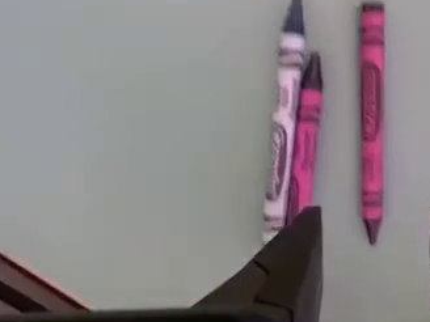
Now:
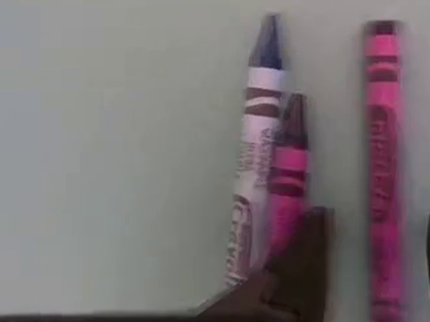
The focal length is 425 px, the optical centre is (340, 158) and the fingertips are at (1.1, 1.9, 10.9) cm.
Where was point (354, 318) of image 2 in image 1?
[347, 201]
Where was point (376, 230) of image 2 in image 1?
[366, 146]
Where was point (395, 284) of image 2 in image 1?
[377, 181]
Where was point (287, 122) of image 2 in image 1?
[309, 73]
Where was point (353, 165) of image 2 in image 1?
[350, 99]
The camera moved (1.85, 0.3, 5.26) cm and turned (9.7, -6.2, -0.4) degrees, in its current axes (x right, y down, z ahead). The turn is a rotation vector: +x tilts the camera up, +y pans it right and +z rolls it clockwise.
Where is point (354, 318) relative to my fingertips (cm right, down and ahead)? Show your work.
In image 1: (347, 201)
Lens distortion: small
Corrected for the turn = (347, 201) rotated by (-9.7, 6.2, 0.4) degrees = (394, 277)
Disparity in y = 277 - 318 = -41 px
Pixels from centre = 277 - 158 = 119 px
Depth = (focal length * move down - pixels from centre * move ahead) / disparity = (425 * 0.3 - 119 * 5.26) / (-41) = (127.5 - 625.94) / (-41) = -498.44 / (-41) = 12.2 cm
Right of the camera = (x - centre x) * depth / focal length = (354 - 340) * 12.2 / 425 = 0.4 cm
Down from the camera = (y - centre y) * depth / focal length = (318 - 158) * 12.2 / 425 = 4.6 cm
Offset = (right, down, depth) - fingertips = (0.4, 4.6, 12.2) - (1.1, 1.9, 10.9) = (-0.7, 2.7, 1.3) cm
Between the fingers? no
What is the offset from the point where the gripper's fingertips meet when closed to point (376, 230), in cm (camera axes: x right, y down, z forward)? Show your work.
In image 1: (366, 146)
Lens distortion: small
Corrected for the turn = (366, 146) rotated by (-9.7, 6.2, 0.4) degrees = (413, 219)
Disparity in x = 413 - 376 = 37 px
Pixels from centre = 413 - 340 = 73 px
Depth = (focal length * move right - pixels from centre * move ahead) / disparity = (425 * 1.85 - 73 * 5.26) / 37 = (786.25 - 383.98) / 37 = 402.27 / 37 = 10.9 cm
Right of the camera = (x - centre x) * depth / focal length = (376 - 340) * 10.9 / 425 = 0.9 cm
Down from the camera = (y - centre y) * depth / focal length = (230 - 158) * 10.9 / 425 = 1.8 cm
Offset = (right, down, depth) - fingertips = (0.9, 1.8, 10.9) - (1.1, 1.9, 10.9) = (-0.2, -0.1, 0.0) cm
Between the fingers? yes
